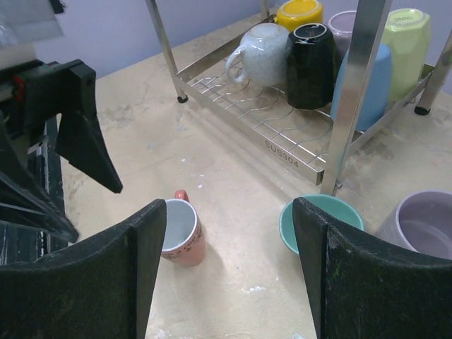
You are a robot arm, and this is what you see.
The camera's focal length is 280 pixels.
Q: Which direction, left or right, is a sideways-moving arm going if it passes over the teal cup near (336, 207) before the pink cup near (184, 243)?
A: left
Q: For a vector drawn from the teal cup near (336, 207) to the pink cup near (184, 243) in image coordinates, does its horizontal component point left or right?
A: left
